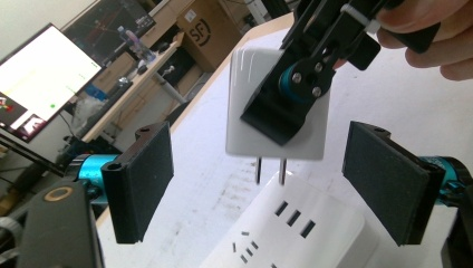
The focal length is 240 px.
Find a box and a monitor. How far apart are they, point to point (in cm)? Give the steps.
Box: pixel (208, 26), depth: about 248.6 cm
Monitor: pixel (48, 69), depth: about 138.8 cm
Difference in the image plane: about 108.3 cm
Depth difference = 248.6 - 138.8 = 109.8 cm
Total distance = sqrt(difference in the image plane^2 + depth difference^2) = sqrt(108.3^2 + 109.8^2) = 154.2 cm
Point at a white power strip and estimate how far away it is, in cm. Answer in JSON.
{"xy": [296, 230], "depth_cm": 17.1}
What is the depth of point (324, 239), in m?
0.156
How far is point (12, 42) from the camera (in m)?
1.978
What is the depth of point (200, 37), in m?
2.462
